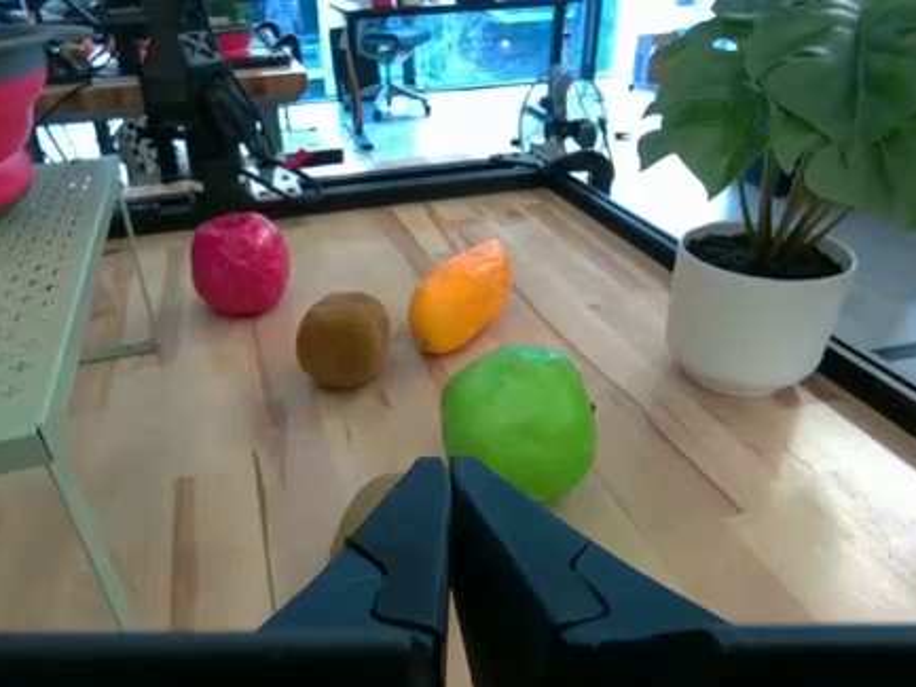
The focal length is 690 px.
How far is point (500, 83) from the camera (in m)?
4.56
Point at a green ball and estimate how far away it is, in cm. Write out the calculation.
Pixel: (517, 411)
Edge pixels: (443, 423), (593, 423)
Span in pixels = 593 − 443 = 150 px
Physical span ≈ 6.9 cm
Distance = focal length × physical span ÷ span in pixels = 690 × 6.9 ÷ 150 = 31.7 cm
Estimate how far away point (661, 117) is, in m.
0.34
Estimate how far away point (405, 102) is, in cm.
454.8
